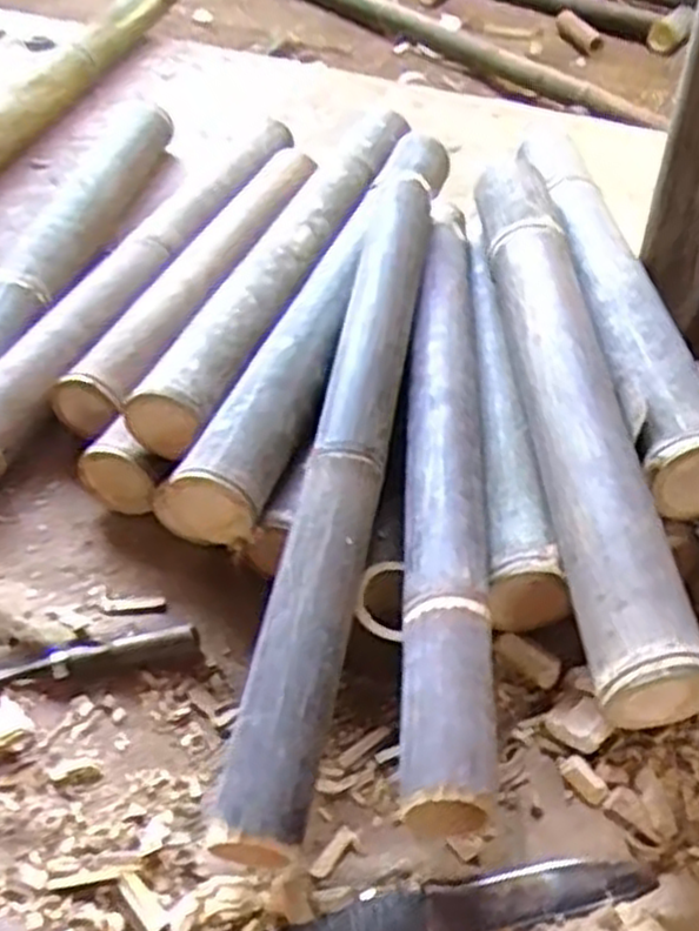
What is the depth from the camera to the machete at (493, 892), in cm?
59.2
